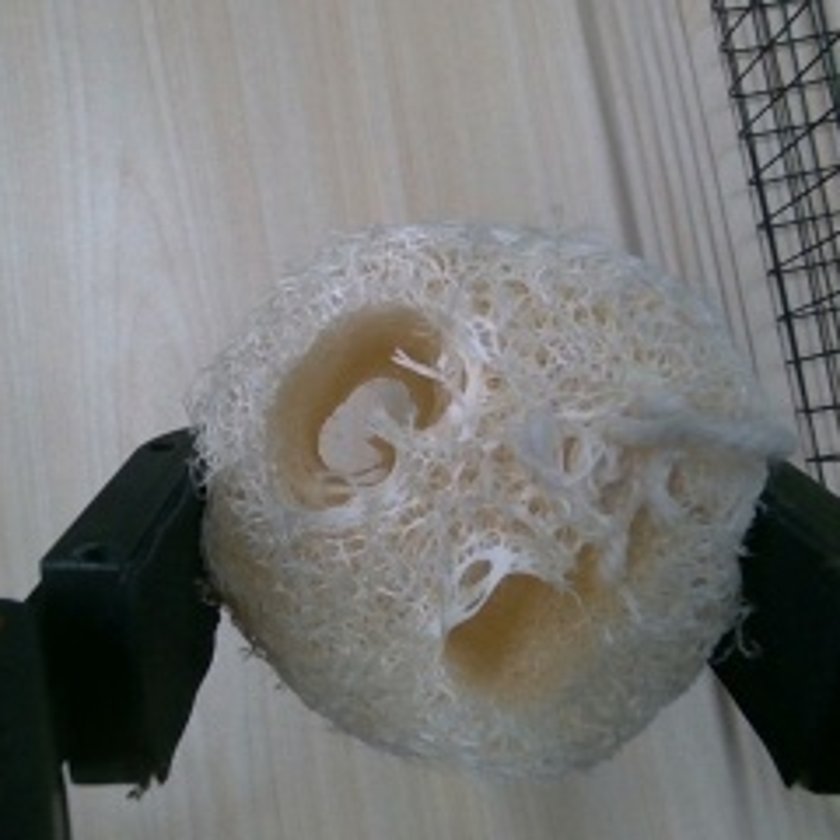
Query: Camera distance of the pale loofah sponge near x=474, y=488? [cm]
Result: about 7.7 centimetres
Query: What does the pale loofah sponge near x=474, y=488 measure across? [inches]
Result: about 2.4 inches
